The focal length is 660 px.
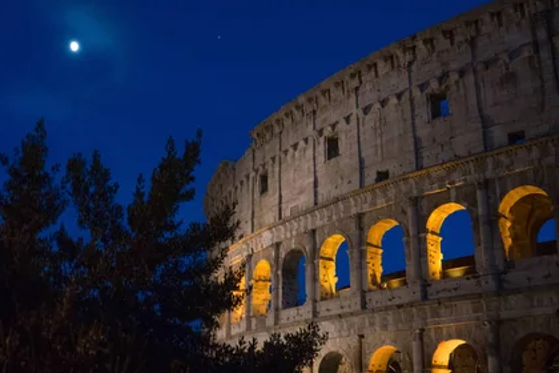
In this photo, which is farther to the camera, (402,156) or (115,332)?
(402,156)

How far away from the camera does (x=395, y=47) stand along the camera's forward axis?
2183 cm

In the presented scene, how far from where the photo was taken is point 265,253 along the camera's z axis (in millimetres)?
25327

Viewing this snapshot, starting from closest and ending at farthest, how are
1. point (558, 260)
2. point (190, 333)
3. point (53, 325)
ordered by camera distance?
1. point (53, 325)
2. point (190, 333)
3. point (558, 260)

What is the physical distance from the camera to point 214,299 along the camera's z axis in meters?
12.2

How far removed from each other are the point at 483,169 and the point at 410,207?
244cm

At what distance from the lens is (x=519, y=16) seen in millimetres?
19343

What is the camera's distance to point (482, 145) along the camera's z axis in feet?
62.5

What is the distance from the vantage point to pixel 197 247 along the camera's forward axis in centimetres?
1242

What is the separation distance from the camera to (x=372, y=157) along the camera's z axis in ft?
71.5

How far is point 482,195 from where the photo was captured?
61.0 ft

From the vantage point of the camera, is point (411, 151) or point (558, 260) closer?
point (558, 260)

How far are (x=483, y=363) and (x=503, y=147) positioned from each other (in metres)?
5.86

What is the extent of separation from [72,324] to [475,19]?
622 inches

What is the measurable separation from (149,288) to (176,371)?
8.25 feet

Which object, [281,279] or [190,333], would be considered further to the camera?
[281,279]

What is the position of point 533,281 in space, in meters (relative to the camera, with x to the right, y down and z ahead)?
(6.56, 2.47, 17.26)

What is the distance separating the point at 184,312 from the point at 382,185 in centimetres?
1068

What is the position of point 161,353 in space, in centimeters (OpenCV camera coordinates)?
(-180, 255, 994)

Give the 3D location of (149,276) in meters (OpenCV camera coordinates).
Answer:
(-2.30, 1.59, 11.57)

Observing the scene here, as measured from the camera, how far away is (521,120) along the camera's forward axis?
18599mm

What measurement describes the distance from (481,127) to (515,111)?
1.02 m

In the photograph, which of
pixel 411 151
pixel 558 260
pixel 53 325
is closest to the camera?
pixel 53 325
